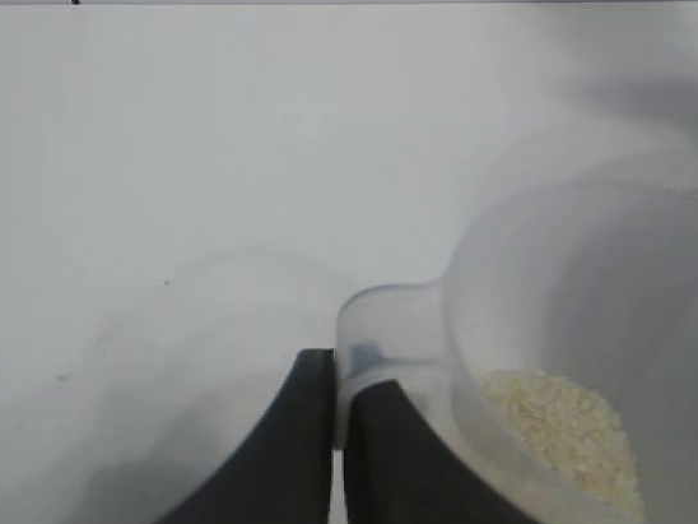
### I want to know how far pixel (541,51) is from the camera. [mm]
337 mm

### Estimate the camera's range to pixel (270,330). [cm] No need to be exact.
21 cm

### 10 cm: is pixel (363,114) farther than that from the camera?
yes

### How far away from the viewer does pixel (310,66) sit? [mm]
304 mm

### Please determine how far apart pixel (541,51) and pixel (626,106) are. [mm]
54 mm

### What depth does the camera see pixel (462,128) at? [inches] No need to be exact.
11 in

